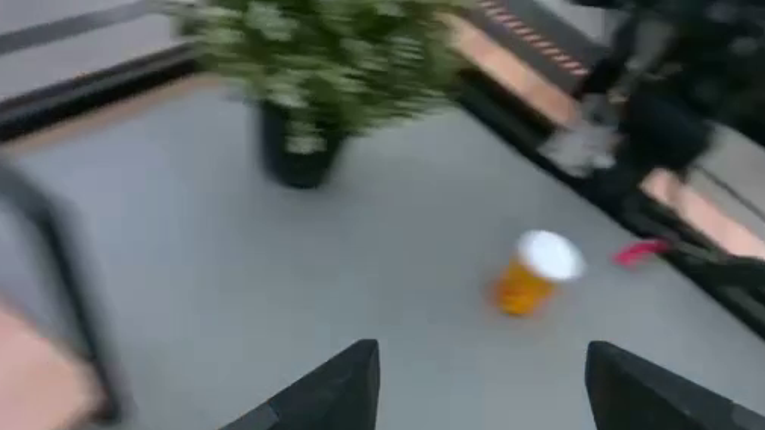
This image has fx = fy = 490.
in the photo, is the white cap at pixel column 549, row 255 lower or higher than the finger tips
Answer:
higher
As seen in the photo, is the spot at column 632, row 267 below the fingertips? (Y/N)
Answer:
N
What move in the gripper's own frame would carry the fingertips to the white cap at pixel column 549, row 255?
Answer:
right: 7.0 cm, down: 5.6 cm and forward: 25.6 cm
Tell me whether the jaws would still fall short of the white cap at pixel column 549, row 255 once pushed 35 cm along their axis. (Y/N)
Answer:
N
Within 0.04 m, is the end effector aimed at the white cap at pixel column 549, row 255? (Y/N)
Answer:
N
